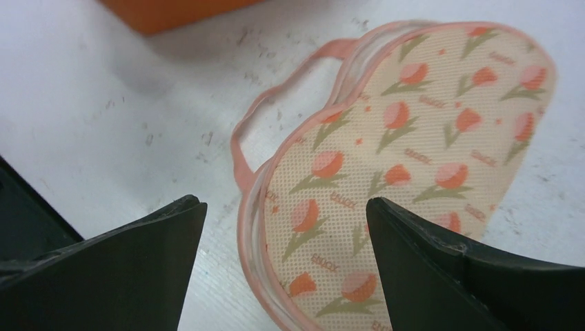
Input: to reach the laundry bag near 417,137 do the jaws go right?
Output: Yes
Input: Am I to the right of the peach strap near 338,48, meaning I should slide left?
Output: No
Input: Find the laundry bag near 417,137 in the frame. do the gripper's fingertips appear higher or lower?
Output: Lower
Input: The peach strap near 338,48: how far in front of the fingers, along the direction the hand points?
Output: 21.8 cm
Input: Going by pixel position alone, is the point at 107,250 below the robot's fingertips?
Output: Yes
